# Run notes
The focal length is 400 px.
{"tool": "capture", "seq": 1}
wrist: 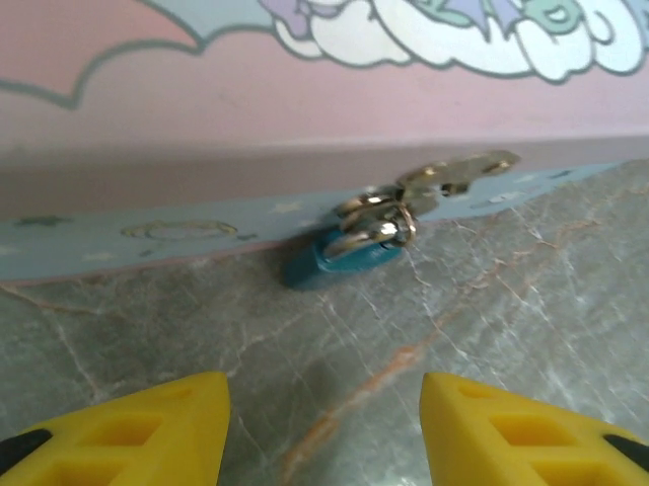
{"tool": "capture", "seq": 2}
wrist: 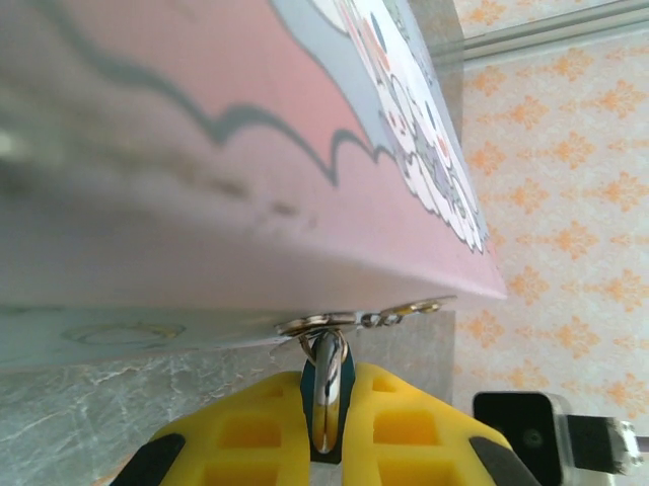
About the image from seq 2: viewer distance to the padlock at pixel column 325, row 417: 7 cm
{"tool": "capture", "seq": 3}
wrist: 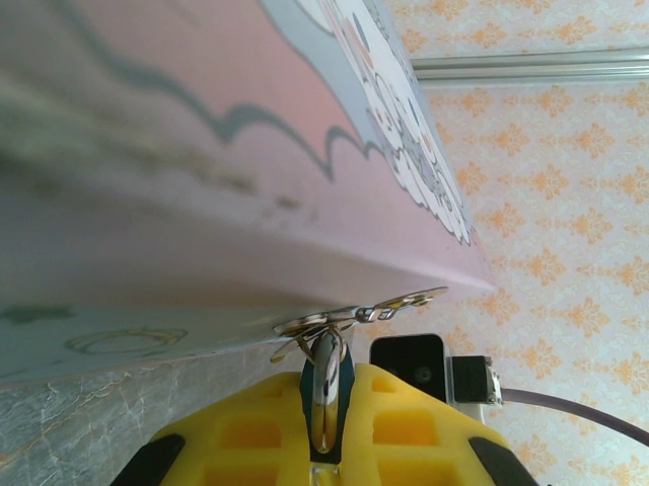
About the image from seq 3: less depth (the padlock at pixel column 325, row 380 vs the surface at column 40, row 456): the padlock at pixel column 325, row 380
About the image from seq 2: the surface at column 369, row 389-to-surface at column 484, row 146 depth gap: 60 cm
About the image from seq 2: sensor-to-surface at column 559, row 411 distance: 19 cm
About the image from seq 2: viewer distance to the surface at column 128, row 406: 13 cm
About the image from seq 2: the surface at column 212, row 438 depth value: 6 cm
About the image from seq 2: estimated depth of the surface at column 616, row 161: 58 cm
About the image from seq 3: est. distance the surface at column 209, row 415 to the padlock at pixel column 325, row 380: 2 cm
